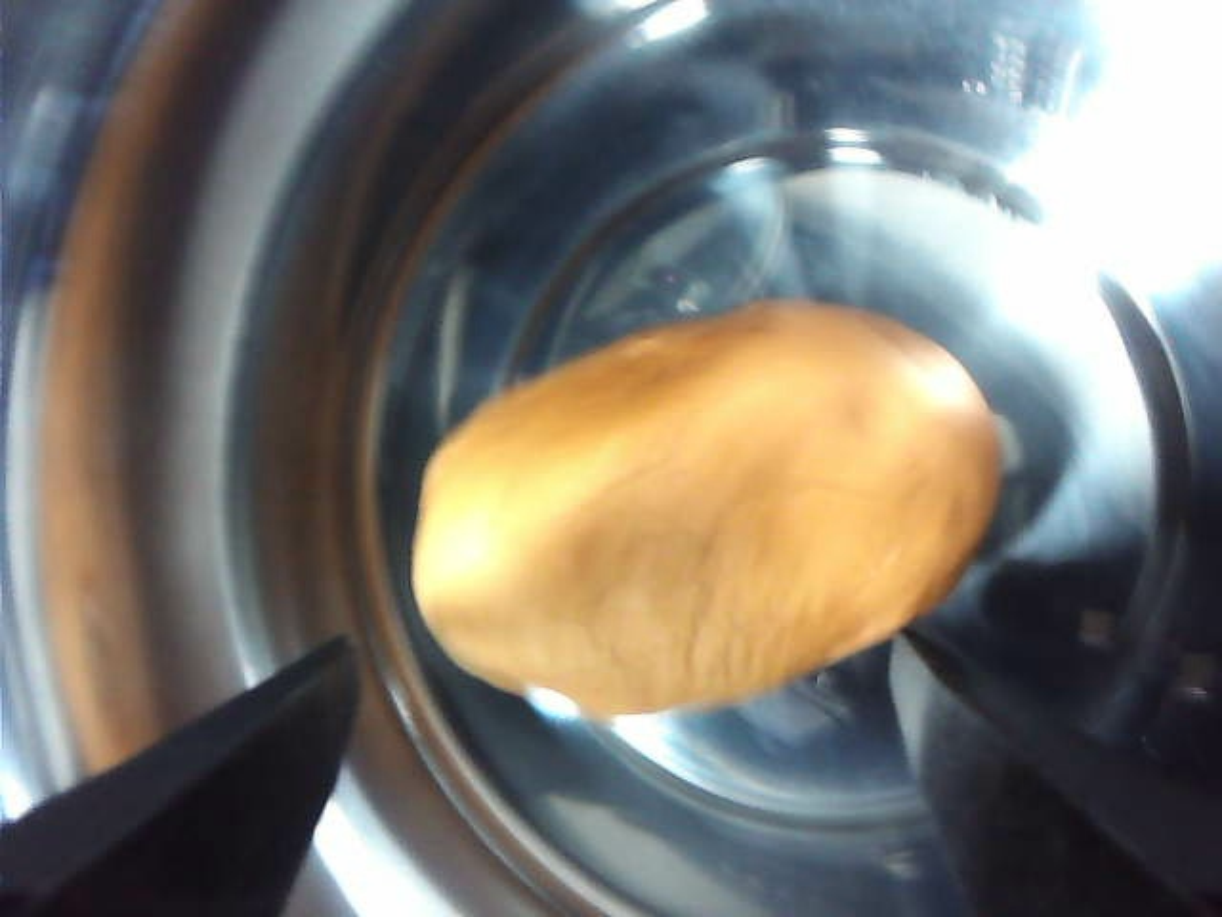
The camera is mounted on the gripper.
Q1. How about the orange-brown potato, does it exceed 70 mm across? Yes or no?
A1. No.

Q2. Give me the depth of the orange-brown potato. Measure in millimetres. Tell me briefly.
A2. 110 mm.

